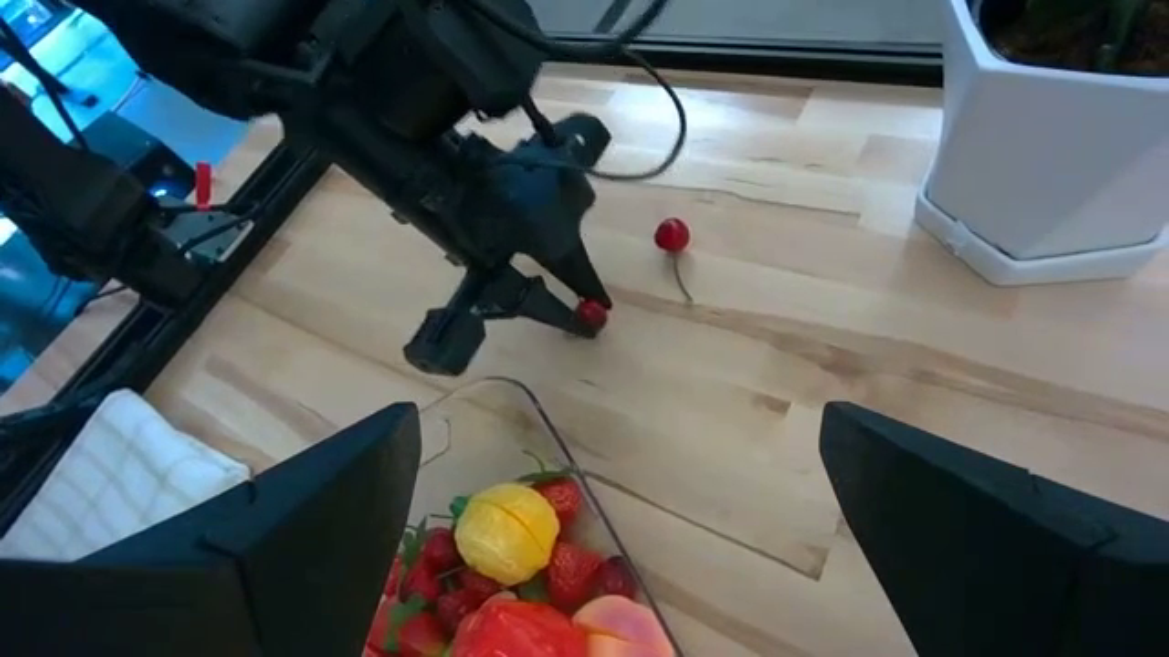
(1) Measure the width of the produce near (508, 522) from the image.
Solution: I'd say 0.047m.
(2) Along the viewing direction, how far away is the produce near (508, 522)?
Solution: Looks like 0.296m.
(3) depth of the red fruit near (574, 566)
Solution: About 0.311m from the camera.
